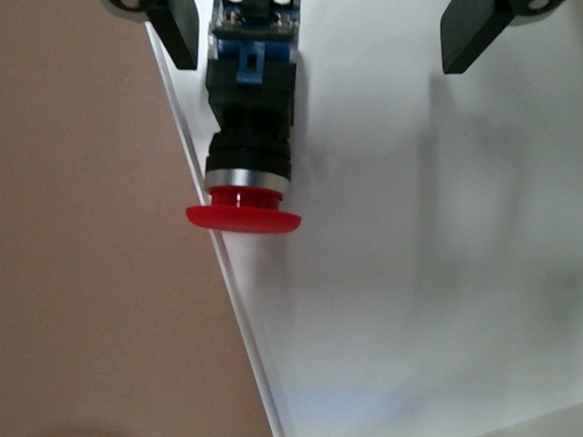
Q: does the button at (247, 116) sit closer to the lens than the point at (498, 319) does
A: Yes
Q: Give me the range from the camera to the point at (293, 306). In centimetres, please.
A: About 16.9 centimeters
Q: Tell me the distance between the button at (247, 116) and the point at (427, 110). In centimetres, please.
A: About 8.1 centimeters
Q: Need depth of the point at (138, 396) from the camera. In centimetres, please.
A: About 30.4 centimeters
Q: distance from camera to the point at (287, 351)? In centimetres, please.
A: About 16.9 centimeters
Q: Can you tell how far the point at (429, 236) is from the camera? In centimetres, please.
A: About 17.2 centimeters
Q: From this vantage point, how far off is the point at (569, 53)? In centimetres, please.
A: About 17.5 centimeters
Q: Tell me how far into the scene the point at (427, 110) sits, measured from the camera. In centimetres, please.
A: About 17.3 centimeters
